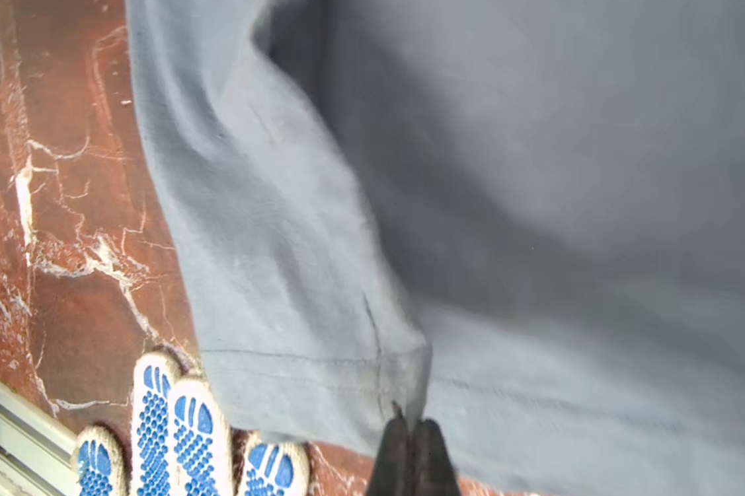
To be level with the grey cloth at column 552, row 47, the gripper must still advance 5 cm.
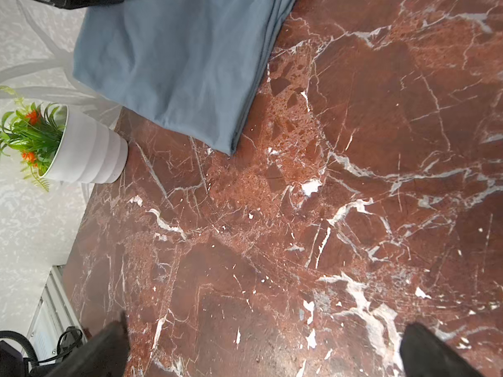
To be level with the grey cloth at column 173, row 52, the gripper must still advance 33 cm.
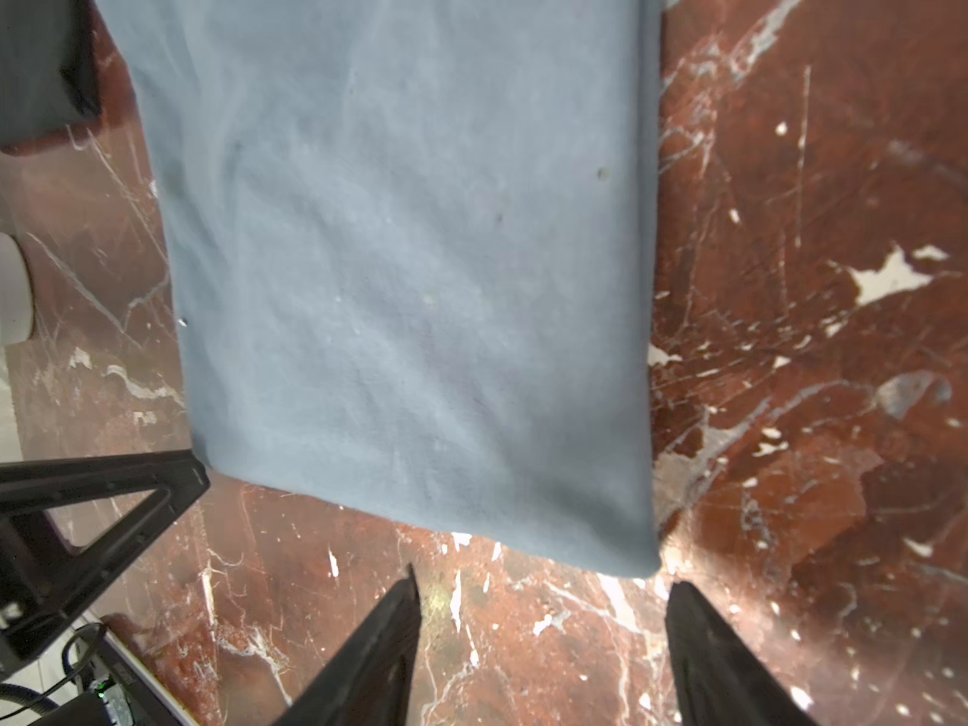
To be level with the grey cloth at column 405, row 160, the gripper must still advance 7 cm.
